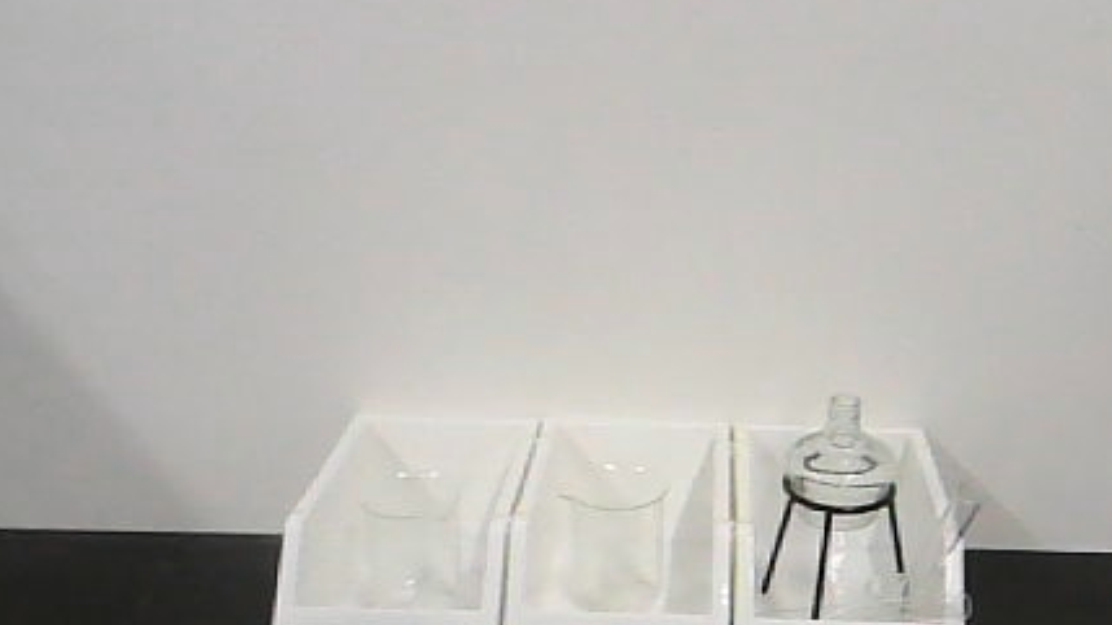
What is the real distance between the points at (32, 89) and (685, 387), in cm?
55.1
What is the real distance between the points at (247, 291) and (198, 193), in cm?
8.4
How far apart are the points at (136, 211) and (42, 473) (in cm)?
25.8
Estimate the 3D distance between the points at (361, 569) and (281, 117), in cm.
35.3
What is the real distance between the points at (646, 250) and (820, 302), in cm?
14.2
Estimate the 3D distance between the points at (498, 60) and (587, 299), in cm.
19.2
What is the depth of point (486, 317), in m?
1.02
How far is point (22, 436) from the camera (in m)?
1.09
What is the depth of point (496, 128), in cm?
96.1
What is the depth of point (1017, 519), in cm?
107.0
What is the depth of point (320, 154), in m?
0.98
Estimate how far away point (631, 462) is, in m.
1.05
